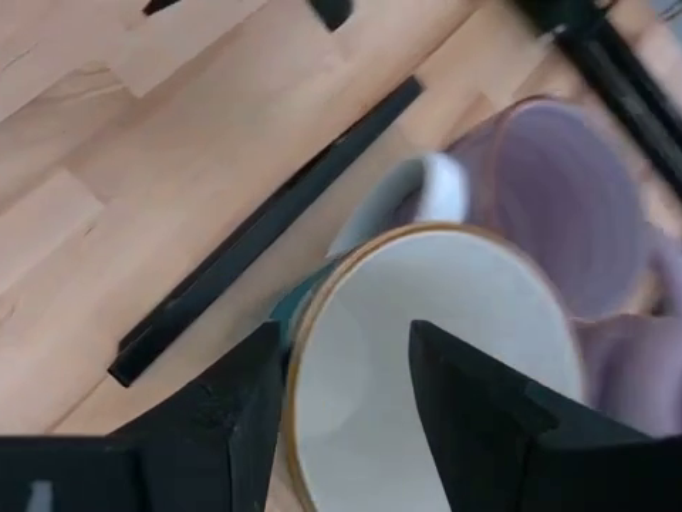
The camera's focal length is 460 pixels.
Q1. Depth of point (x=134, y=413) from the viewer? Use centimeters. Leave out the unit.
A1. 32.4

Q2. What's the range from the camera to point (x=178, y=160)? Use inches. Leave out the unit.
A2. 14.2

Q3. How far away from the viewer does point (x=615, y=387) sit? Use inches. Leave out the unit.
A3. 7.6

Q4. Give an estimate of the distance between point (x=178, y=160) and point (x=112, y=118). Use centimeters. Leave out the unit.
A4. 5.7

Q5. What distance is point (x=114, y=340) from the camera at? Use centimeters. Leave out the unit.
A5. 32.5

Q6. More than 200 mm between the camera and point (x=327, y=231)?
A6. yes

